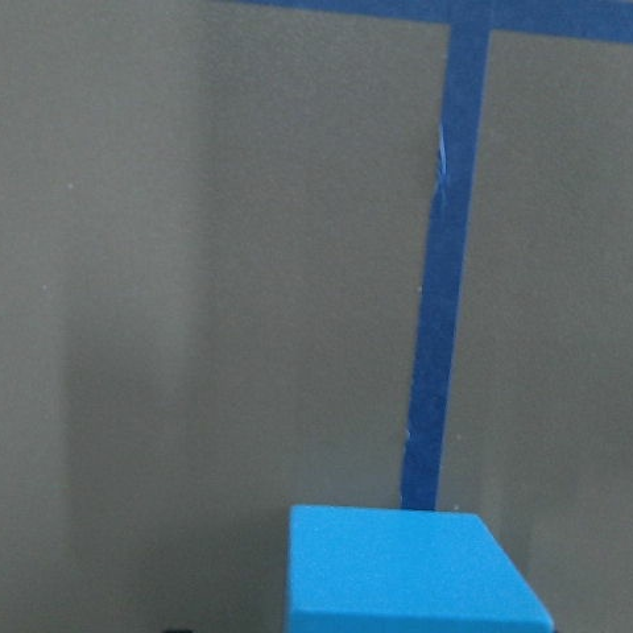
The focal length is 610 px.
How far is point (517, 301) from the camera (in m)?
0.160
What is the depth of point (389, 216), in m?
0.157
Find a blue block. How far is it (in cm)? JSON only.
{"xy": [369, 570], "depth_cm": 12.8}
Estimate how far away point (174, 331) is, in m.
0.159
